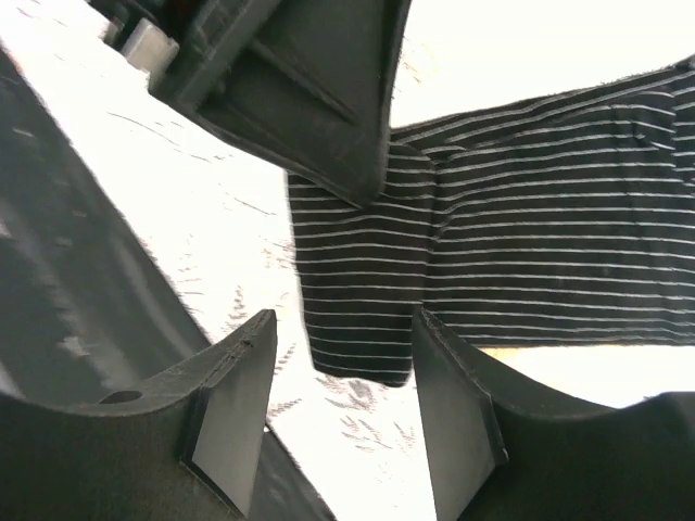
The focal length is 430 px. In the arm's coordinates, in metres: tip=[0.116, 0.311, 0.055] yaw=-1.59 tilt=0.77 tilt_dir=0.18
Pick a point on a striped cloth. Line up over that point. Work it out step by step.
Striped cloth: pixel (534, 219)
Going straight down, the gripper lands at: (351, 311)
Error right in the image ≈ 0.064 m
Error up in the image ≈ 0.035 m
Image right, in the arm's axes = (cos(yaw), sin(yaw)) = (cos(-1.59), sin(-1.59)) = (-0.019, -1.000)
Image up, in the arm's axes = (-sin(yaw), cos(yaw)) = (1.000, -0.019)
Move = error right × image right + error up × image up = 0.064 × (-0.019, -1.000) + 0.035 × (1.000, -0.019) = (0.034, -0.065) m
New position = tip + move = (0.116, 0.311) + (0.034, -0.065) = (0.150, 0.246) m
Length of the move = √(0.034² + (-0.065)²) = 0.073 m
Already lined up (within 0.02 m)? 0.073 ≥ 0.02, so no
